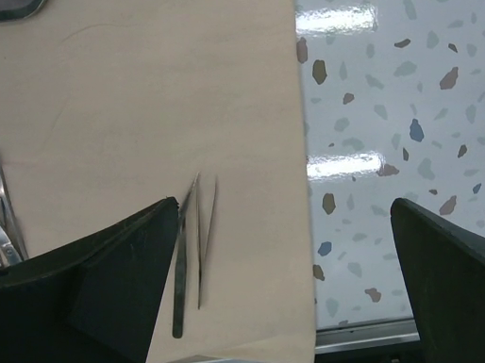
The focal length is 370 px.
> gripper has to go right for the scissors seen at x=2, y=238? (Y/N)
N
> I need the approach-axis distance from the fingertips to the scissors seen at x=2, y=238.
2.9 in
